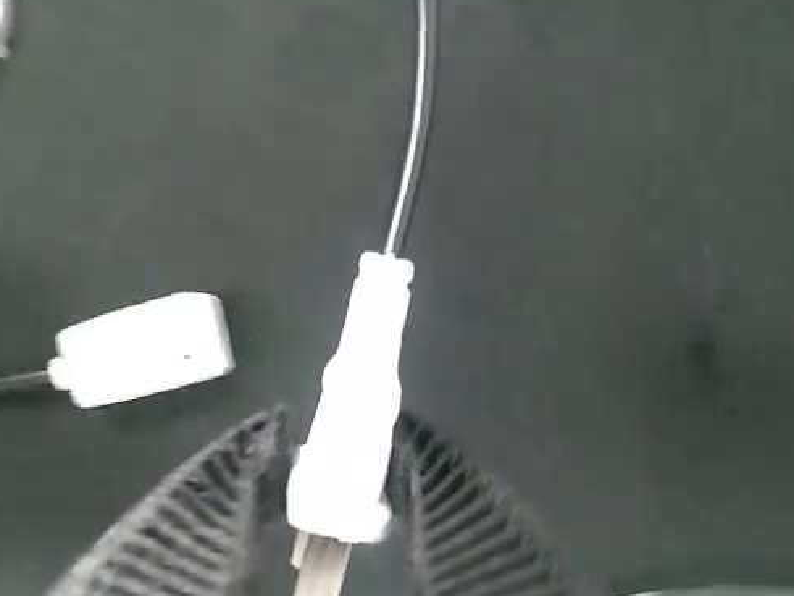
Using a heat-style depth colormap where near is light and far is dark, would the white outlet socket or the white two-prong plug be the lighter patch? Answer the white outlet socket or the white two-prong plug.
Options: the white two-prong plug | the white outlet socket
Answer: the white two-prong plug
If things can only be pushed leftward in the camera's view, which of the white two-prong plug or the white outlet socket should be pushed to widen the gap between them?
Options: the white outlet socket | the white two-prong plug
Answer: the white outlet socket
Suppose the white outlet socket and the white two-prong plug trade spots. Would the white outlet socket then be the one farther right in the image?
Options: no | yes
Answer: yes
Considering only the white outlet socket and the white two-prong plug, is the white outlet socket in the background or the foreground?
Options: the background | the foreground
Answer: the background
